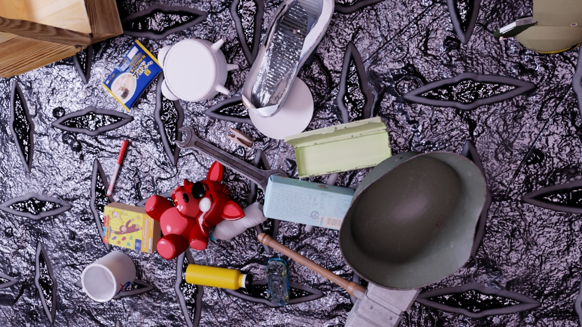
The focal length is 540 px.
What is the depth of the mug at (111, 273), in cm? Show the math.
Opposite edges: (86, 293), (130, 257)
True size parallel to the image plane ≈ 13.3 cm
Apparent size = √((130 - 86)² + (293 - 257)²) = 57 px
Distance = focal length · true size / apparent size = 540 · 13.3 / 57 = 126.0 cm
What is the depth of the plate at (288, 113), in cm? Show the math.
Opposite edges: (255, 127), (310, 91)
True size parallel to the image plane ≈ 13.3 cm
Apparent size = √((310 - 255)² + (127 - 91)²) = 66 px
Distance = focal length · true size / apparent size = 540 · 13.3 / 66 = 108.8 cm
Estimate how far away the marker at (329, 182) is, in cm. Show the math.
Opposite edges: (335, 172), (306, 231)
True size parallel to the image plane ≈ 13.4 cm
Apparent size = √((335 - 306)² + (231 - 172)²) = 66 px
Distance = focal length · true size / apparent size = 540 · 13.4 / 66 = 109.6 cm
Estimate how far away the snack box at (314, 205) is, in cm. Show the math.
Opposite edges: (264, 192), (349, 208)
True size parallel to the image plane ≈ 16.8 cm
Apparent size = √((349 - 264)² + (208 - 192)²) = 86 px
Distance = focal length · true size / apparent size = 540 · 16.8 / 86 = 105.5 cm
